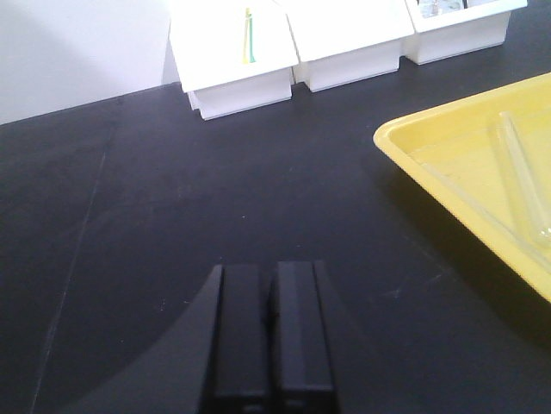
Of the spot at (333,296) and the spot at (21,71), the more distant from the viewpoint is the spot at (21,71).
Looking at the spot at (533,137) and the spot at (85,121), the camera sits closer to the spot at (533,137).
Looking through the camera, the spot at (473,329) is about 26 cm away.
